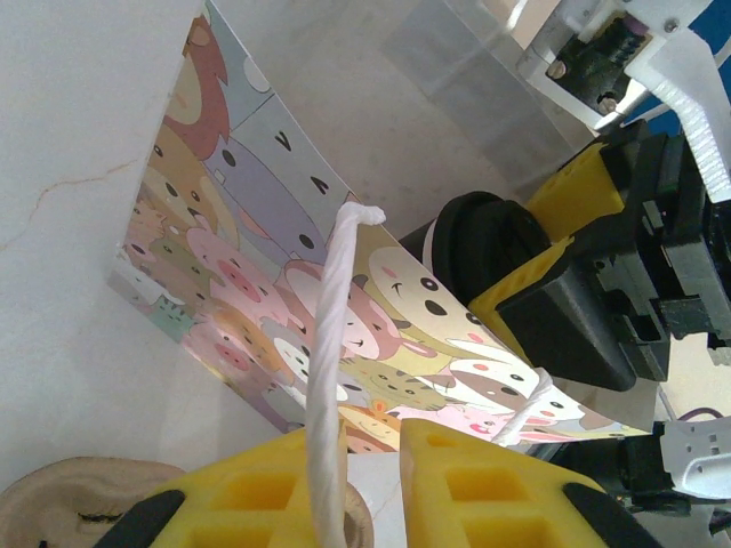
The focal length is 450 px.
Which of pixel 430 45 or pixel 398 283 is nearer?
pixel 398 283

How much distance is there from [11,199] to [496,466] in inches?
14.04

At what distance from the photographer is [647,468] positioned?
456 millimetres

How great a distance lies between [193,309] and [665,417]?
0.801 meters

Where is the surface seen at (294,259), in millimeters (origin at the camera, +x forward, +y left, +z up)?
(165, 26, 5)

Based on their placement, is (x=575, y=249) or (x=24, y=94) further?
(x=24, y=94)

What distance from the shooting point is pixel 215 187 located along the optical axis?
0.158 metres

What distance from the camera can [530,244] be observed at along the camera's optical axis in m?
0.227

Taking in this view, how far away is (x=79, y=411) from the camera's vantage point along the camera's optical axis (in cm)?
28.5

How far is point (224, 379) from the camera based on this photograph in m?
0.337

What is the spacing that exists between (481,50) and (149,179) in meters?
0.162

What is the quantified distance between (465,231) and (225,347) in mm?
170

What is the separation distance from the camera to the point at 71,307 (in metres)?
0.301

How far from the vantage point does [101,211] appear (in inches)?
13.04

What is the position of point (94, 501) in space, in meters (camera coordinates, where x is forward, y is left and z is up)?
(0.236, 0.145, -0.122)

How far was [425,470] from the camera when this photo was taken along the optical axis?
0.068m

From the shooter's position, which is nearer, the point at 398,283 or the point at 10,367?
the point at 398,283

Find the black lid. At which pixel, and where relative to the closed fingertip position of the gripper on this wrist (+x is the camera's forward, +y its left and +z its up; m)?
[487,240], offset (0.118, -0.055, 0.050)
